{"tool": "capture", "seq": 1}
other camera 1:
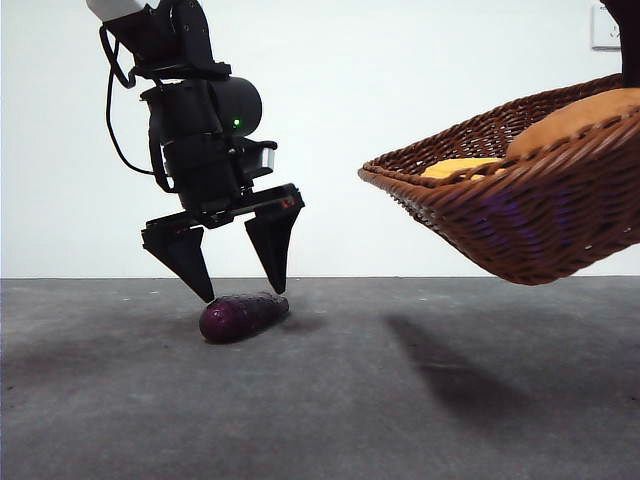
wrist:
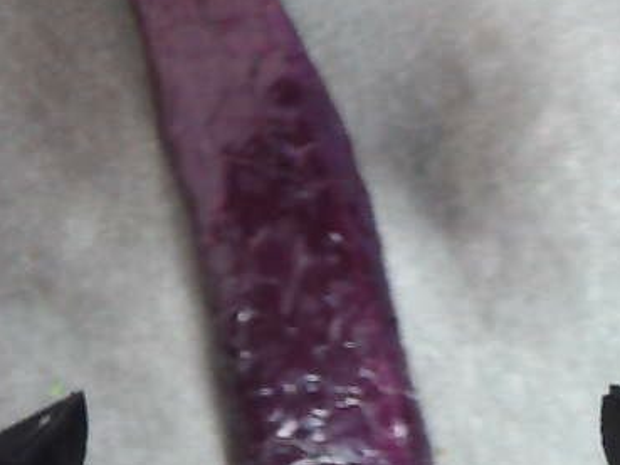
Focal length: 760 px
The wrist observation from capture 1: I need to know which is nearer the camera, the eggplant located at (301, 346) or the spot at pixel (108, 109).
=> eggplant located at (301, 346)
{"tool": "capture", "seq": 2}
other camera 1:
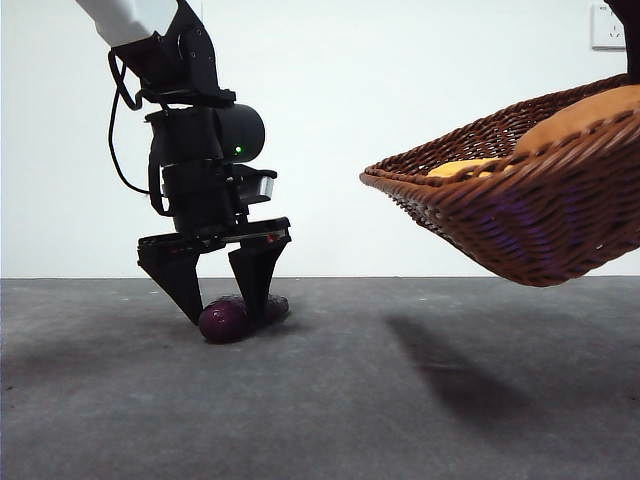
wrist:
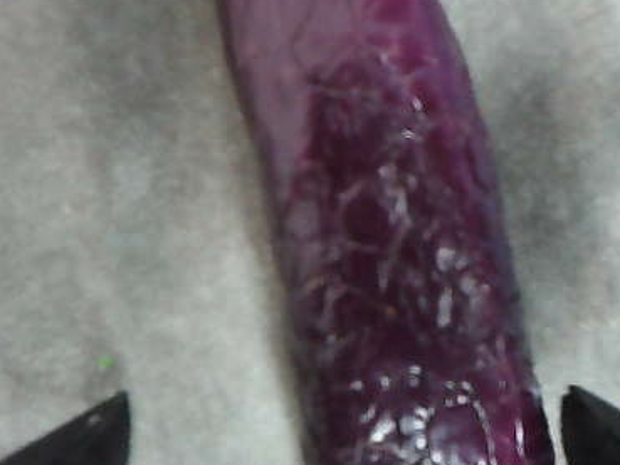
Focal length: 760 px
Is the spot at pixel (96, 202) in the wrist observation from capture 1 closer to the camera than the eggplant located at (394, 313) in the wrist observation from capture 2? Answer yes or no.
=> No.
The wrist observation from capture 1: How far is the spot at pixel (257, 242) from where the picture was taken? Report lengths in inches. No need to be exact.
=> 6
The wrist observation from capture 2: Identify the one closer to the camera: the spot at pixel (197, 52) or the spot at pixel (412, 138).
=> spot at pixel (412, 138)
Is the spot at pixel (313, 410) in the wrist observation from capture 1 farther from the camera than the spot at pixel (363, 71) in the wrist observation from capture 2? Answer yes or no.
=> Yes.
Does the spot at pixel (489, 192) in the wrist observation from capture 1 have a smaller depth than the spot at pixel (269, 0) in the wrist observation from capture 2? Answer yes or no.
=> No.
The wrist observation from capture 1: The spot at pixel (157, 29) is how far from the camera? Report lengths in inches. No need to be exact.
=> 6
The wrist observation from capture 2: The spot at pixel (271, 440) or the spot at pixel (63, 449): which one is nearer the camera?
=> spot at pixel (63, 449)
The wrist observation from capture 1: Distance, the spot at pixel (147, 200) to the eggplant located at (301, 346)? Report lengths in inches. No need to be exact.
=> 2
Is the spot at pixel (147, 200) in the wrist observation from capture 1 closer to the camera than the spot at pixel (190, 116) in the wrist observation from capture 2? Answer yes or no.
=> No.
